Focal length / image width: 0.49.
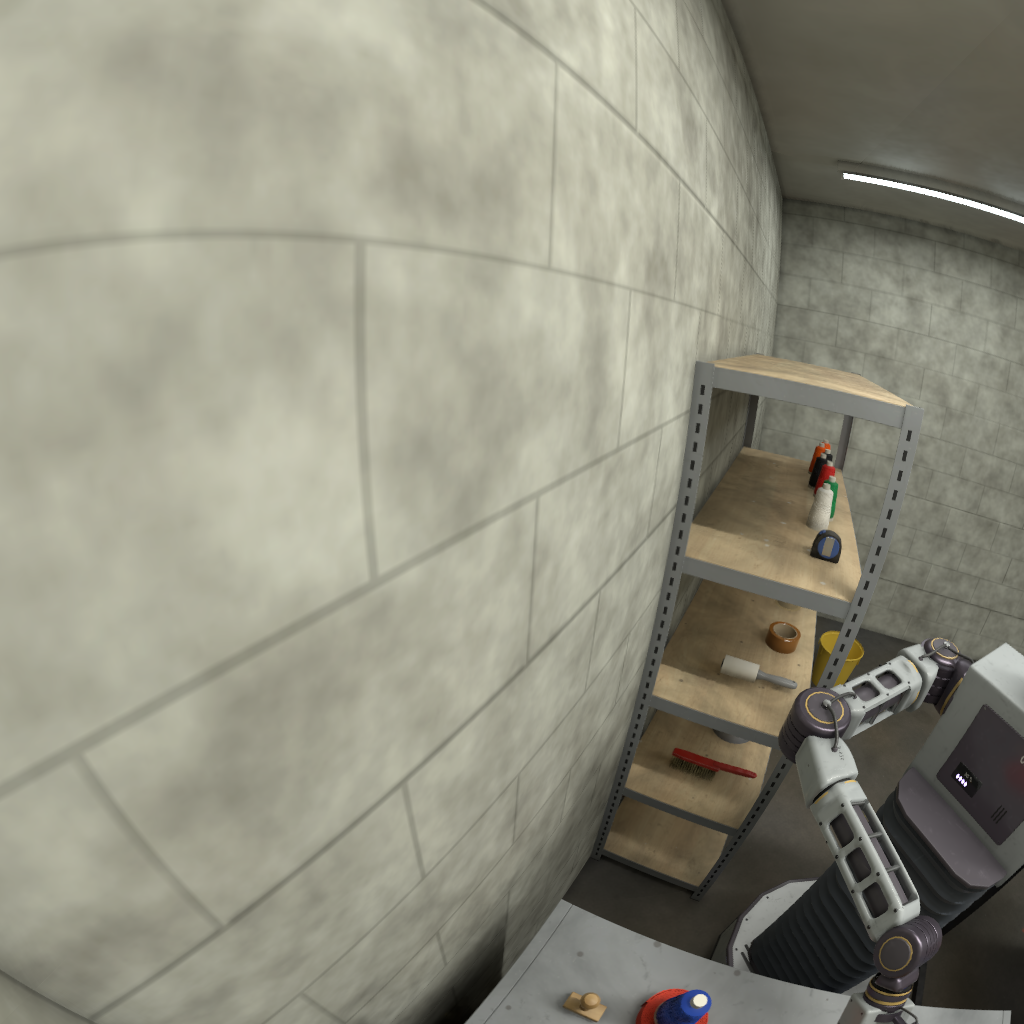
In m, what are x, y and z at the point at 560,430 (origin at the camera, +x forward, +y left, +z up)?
(0.464, -0.046, 0.077)

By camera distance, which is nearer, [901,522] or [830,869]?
[830,869]

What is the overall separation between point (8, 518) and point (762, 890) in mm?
2144

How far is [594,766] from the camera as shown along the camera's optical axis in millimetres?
1022

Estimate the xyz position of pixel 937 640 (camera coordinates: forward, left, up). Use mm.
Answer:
(705, -832, -251)

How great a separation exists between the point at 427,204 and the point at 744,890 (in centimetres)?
210.4

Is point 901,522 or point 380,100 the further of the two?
point 901,522

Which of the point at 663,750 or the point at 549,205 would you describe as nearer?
the point at 549,205

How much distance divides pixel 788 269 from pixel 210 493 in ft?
10.760

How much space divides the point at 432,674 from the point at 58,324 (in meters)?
0.341

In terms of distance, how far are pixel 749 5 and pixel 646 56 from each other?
857mm

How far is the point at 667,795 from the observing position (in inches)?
50.55

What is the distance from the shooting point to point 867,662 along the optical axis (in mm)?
2506

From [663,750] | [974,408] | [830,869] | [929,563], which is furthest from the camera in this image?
[929,563]

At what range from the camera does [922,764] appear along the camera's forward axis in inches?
25.42

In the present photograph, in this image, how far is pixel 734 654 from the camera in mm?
1311

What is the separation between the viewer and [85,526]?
0.472 feet

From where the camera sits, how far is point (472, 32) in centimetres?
22.4

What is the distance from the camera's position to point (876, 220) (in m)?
2.056

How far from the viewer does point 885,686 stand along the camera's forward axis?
66.8cm

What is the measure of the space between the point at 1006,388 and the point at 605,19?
3.269 metres

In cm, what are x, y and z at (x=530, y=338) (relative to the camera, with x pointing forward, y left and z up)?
(38.2, -1.5, 13.8)

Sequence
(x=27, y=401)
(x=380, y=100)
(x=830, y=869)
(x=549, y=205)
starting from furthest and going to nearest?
(x=830, y=869), (x=549, y=205), (x=380, y=100), (x=27, y=401)
